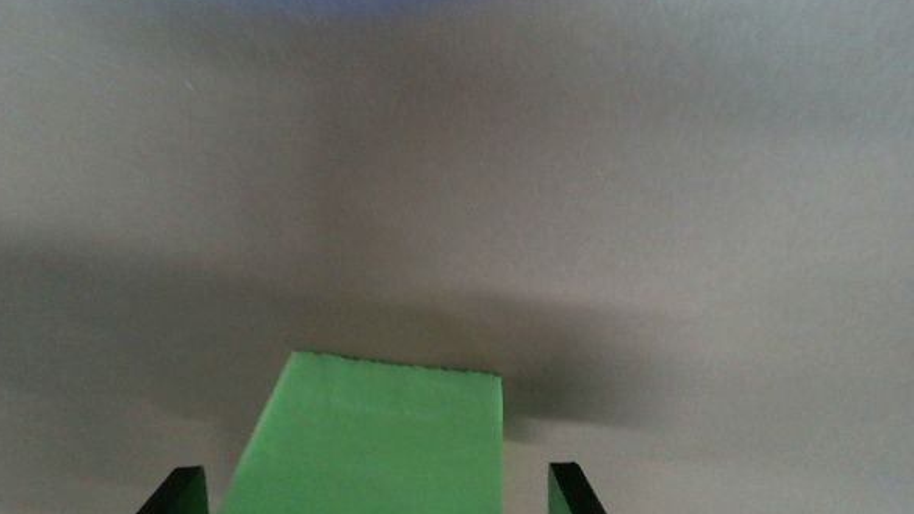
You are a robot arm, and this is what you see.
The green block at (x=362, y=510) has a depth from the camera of 5.1 inches.
